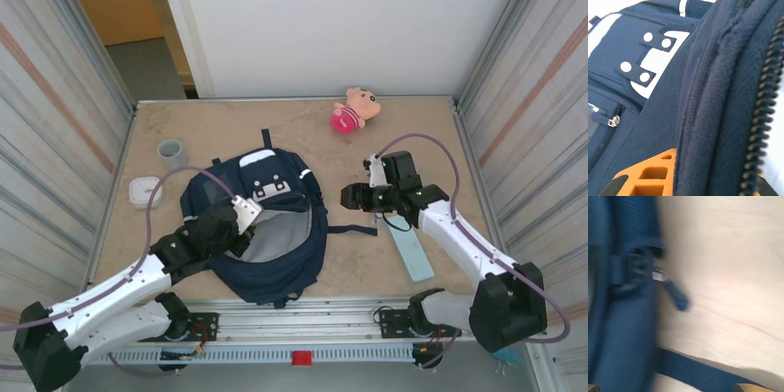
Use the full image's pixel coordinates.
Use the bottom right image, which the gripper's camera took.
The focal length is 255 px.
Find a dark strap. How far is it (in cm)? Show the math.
Location: (705, 377)
Opposite edges: (701, 391), (710, 366)
Apparent size = sqrt((710 - 701)^2 + (391 - 366)^2) = 27 px
True size ≈ 2.3 cm
Distance from the camera = focal length * true size / apparent size = 255 * 2.3 / 27 = 21.7 cm
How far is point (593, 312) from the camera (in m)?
0.212
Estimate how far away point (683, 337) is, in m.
0.228
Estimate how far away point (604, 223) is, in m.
0.215
